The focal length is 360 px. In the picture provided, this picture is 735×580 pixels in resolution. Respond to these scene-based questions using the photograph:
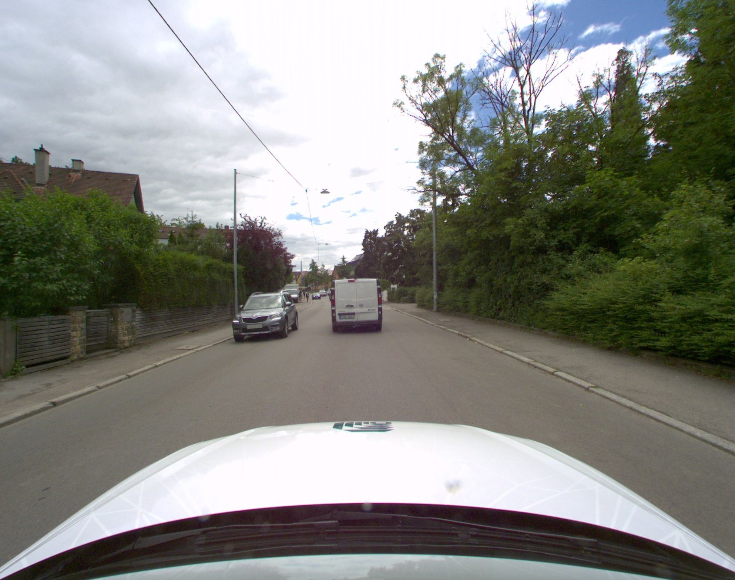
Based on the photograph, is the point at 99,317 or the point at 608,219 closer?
the point at 99,317

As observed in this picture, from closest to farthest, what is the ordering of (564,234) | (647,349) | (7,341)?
(7,341), (647,349), (564,234)

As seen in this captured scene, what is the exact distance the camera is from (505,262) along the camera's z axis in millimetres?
13363

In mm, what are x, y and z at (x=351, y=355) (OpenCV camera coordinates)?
(-392, 1490, 8327)

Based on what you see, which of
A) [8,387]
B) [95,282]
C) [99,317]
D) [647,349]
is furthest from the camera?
[95,282]

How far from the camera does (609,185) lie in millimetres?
10464

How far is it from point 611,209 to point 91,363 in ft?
45.0

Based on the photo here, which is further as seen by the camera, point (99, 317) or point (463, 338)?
point (463, 338)

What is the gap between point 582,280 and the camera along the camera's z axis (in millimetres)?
9004

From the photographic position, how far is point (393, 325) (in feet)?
49.7

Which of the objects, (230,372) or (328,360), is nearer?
(230,372)

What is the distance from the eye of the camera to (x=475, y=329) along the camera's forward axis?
13.0 m

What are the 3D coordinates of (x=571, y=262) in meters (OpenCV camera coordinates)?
(5.97, -0.79, 10.66)

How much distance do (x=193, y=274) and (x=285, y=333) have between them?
490 centimetres

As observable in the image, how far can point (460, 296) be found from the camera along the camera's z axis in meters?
18.4

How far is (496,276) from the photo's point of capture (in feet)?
46.6

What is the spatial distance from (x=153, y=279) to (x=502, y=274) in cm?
1210

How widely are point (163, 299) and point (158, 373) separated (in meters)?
5.48

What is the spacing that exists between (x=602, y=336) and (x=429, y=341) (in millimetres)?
4165

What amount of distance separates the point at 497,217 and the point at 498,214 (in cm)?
12

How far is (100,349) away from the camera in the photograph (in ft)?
30.8

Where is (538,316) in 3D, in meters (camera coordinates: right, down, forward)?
(5.29, 0.81, 11.30)

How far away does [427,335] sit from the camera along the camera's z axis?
38.9 feet
